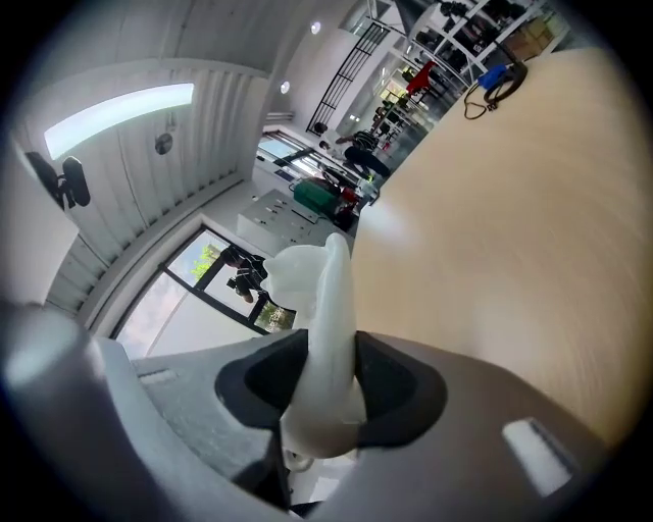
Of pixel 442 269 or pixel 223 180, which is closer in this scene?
pixel 442 269

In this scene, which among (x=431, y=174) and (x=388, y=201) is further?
(x=388, y=201)

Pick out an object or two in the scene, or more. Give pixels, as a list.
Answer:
- soap dish (324, 307)

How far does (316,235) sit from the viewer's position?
7.005 feet

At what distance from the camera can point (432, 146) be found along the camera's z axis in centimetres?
46.0

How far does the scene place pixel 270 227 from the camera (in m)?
1.81

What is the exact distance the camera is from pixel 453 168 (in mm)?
299

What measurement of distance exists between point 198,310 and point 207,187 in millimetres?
1919

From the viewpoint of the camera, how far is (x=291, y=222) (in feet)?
6.63

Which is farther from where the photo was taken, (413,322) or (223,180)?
(223,180)

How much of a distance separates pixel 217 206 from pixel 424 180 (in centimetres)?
273.9

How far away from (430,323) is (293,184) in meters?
3.35

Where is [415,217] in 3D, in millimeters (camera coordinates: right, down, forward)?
(215, -100, 367)

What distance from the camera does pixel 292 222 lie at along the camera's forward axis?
2.03m

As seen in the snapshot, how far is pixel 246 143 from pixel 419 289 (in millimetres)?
3125

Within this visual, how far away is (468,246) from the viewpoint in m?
0.19

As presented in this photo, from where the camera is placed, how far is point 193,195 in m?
1.80

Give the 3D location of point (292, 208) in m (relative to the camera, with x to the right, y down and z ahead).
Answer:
(-0.599, -0.708, 2.194)
